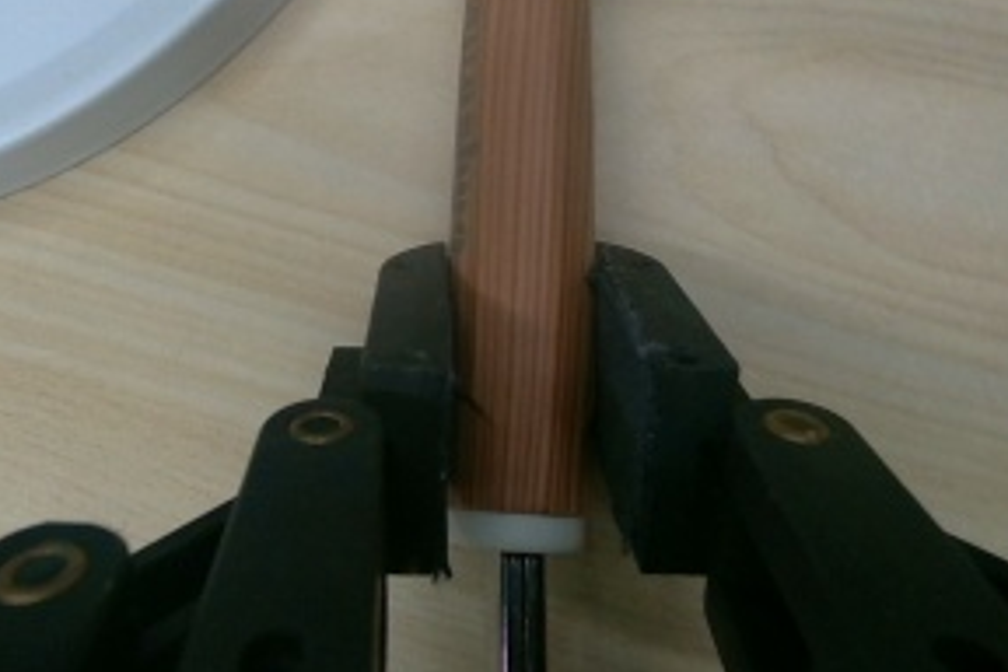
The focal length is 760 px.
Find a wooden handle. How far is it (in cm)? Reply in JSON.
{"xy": [526, 134], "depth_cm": 8.5}
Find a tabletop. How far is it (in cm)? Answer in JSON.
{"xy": [901, 103], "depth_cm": 11.3}
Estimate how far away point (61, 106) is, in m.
0.120
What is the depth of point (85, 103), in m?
0.120
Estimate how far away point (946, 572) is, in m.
0.051
